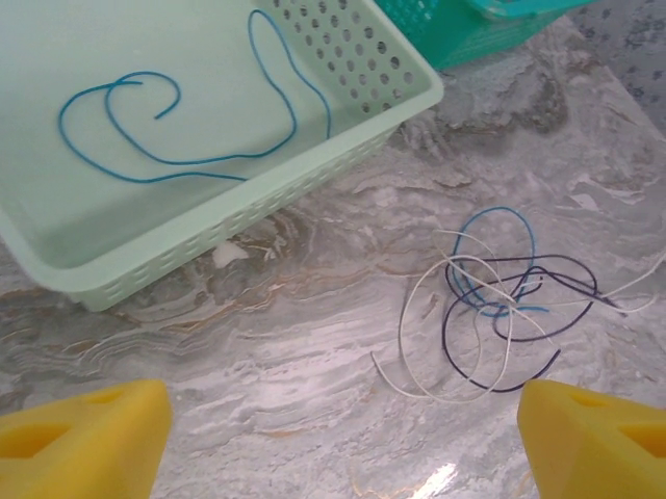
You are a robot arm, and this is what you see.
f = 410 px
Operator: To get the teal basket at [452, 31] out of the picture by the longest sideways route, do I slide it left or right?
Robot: left
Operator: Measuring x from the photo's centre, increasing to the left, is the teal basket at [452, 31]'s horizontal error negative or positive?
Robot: negative
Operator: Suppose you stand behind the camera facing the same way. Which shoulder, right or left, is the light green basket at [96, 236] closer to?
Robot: left
